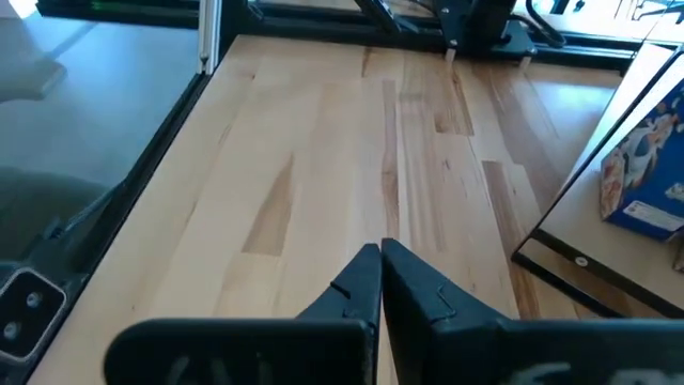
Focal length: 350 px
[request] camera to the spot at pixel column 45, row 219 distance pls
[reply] The spot at pixel column 45, row 219 sits about 27.9 cm away.
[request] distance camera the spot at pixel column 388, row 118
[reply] It's about 39.7 cm away.
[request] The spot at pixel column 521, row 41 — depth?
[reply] It's about 48.7 cm away.
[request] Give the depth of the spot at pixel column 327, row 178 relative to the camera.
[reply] Its depth is about 33.2 cm.
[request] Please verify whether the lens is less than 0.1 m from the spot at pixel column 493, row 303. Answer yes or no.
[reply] No
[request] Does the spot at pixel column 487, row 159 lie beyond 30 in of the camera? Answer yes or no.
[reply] No
